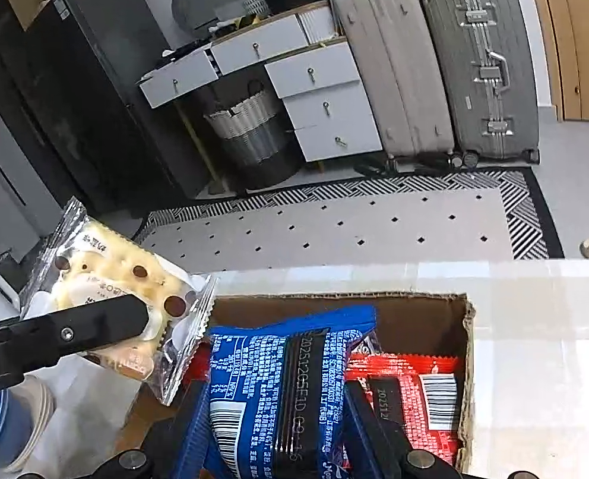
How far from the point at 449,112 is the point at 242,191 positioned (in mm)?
1101

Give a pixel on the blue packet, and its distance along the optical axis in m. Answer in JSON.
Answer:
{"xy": [288, 413], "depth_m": 0.104}

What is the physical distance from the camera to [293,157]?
5.870 ft

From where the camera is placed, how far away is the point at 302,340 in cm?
12.4

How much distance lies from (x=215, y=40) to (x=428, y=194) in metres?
1.090

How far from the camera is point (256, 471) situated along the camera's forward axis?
0.097 m

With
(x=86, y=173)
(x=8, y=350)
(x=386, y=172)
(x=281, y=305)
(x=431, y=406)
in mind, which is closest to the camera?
(x=8, y=350)

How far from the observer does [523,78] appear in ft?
3.538

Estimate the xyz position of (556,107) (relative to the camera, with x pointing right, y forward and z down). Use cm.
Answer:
(135.4, 145.0, -75.5)

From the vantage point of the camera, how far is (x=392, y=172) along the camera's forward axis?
156.4 centimetres

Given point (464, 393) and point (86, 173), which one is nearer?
point (464, 393)

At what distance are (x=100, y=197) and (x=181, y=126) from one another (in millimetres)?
898

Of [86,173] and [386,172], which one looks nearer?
[386,172]

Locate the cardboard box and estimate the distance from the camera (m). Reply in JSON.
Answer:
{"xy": [469, 365], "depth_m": 0.147}

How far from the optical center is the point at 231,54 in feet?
4.601

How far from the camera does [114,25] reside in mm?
1526

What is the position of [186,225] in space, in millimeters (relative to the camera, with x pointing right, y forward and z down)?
(-566, 1865, -83)

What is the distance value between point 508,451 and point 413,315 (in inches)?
4.89

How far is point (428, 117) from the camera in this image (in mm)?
1345
